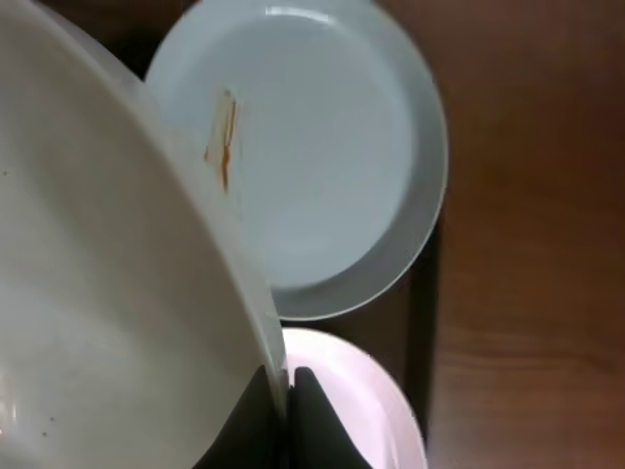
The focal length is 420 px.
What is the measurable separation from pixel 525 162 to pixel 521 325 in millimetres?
129

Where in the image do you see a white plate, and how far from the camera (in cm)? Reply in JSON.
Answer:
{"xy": [41, 248], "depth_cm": 10.0}

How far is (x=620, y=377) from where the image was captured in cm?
38.3

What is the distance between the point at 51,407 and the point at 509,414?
1.037 feet

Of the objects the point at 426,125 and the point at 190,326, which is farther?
the point at 426,125

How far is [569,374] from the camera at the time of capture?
13.98 inches

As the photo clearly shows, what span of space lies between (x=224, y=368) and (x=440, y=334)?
0.228 meters

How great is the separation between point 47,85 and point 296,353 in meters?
0.186

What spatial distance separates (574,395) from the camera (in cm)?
35.7

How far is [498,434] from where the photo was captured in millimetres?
318

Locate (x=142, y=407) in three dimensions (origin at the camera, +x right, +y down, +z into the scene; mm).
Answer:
(-45, 45, 107)

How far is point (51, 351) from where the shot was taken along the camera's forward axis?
4.29 inches

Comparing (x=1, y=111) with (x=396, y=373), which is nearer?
(x=1, y=111)

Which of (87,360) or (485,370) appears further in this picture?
(485,370)

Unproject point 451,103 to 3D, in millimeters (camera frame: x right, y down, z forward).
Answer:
(102, -97, 320)

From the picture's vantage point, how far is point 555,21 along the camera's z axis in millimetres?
378

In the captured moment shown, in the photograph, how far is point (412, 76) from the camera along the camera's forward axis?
0.872ft

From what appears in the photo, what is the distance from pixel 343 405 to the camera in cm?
25.6
